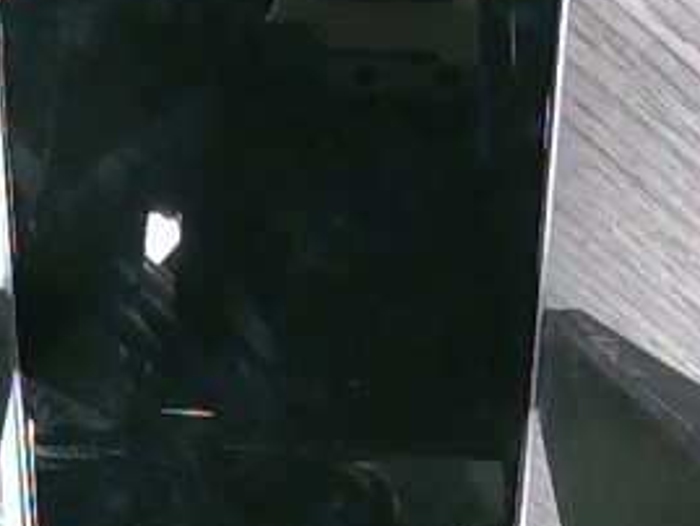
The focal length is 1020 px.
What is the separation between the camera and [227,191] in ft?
0.454

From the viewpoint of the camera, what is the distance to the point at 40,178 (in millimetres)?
137

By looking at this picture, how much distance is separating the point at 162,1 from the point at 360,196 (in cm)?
3.7

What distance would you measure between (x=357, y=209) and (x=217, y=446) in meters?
0.041

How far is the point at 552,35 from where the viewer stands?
13.4cm

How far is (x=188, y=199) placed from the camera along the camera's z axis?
5.46 inches

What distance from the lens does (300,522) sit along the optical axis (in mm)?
155

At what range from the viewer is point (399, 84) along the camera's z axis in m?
0.135

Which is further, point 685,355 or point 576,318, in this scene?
point 685,355

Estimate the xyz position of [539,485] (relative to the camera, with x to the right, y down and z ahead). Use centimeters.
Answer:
(3.2, 3.8, 17.9)

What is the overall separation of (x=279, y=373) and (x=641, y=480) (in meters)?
0.055

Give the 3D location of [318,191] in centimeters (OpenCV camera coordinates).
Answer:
(-0.4, -1.0, 13.9)

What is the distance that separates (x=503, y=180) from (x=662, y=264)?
0.146ft

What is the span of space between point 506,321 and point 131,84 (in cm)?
6.2

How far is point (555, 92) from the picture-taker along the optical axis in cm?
13.7

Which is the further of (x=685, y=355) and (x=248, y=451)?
(x=685, y=355)

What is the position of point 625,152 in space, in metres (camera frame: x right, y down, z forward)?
(0.044, -0.018, 0.165)

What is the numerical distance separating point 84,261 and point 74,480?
1.35 inches

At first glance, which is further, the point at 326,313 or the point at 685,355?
the point at 685,355

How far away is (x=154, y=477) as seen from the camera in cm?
15.1

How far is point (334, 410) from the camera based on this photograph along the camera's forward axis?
0.490 ft
